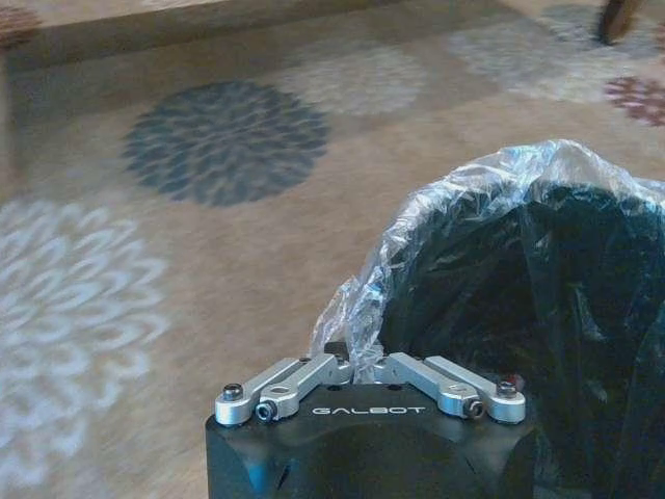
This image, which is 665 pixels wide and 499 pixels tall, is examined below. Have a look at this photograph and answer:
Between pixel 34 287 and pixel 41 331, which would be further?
pixel 34 287

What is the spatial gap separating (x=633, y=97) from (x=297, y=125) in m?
0.773

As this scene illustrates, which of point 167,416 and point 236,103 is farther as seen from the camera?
point 236,103

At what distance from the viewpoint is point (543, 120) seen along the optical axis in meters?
0.855

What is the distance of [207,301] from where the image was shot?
55.6 centimetres

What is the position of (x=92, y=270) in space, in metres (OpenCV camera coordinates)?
(-0.343, 0.022, 0.578)

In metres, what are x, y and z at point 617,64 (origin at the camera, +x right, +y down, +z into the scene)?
(0.710, -0.476, 1.018)

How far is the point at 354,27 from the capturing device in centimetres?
107.7

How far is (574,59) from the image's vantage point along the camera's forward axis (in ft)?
3.356

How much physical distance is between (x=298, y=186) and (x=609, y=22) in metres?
0.961

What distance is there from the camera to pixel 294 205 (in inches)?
26.53

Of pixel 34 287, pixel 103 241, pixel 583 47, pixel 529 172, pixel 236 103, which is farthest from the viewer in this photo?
pixel 583 47

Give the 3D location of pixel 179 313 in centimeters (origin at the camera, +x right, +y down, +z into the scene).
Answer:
(-20.7, 7.8, 54.4)

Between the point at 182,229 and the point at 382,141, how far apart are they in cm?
40.4

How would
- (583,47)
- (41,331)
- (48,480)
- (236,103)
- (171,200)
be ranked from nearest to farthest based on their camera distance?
1. (48,480)
2. (41,331)
3. (171,200)
4. (236,103)
5. (583,47)

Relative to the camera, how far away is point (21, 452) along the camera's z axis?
434 mm

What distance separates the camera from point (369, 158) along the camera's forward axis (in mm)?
755

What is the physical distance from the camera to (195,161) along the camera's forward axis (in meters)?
0.727

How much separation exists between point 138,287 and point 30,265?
16.5cm

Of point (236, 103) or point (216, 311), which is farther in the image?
point (236, 103)

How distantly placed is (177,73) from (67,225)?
456 millimetres

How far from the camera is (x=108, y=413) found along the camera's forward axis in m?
0.463

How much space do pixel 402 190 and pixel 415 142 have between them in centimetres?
13.8
